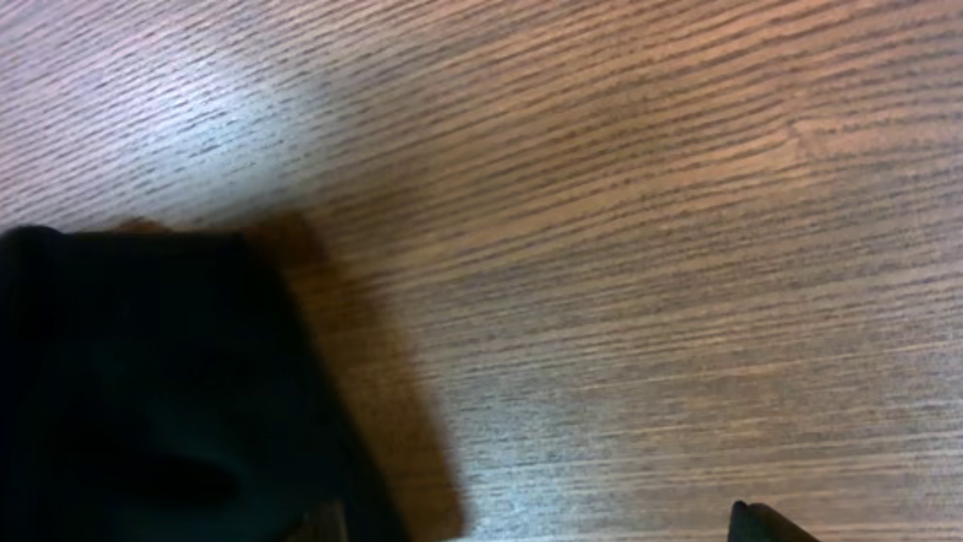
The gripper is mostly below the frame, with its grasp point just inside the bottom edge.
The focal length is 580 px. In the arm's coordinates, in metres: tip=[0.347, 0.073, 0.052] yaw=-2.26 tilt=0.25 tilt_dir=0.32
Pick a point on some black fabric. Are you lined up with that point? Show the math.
Black fabric: at (172, 434)
Where the gripper would land: (599, 381)
Error right in the picture ≈ -0.106 m
Error up in the picture ≈ -0.012 m
Picture right, in the arm's axes = (cos(yaw), sin(yaw)) = (cos(-2.26), sin(-2.26)) = (-0.636, -0.772)
Picture up, in the arm's axes = (-sin(yaw), cos(yaw)) = (0.772, -0.636)
Move = error right × picture right + error up × picture up = -0.106 × (-0.636, -0.772) + (-0.012) × (0.772, -0.636) = (0.058, 0.089) m
Goal = tip + move = (0.347, 0.073) + (0.058, 0.089) = (0.405, 0.162) m
Length of the move = √(0.058² + 0.089²) = 0.106 m
Lined up (within 0.02 m)? 0.106 ≥ 0.02, so no
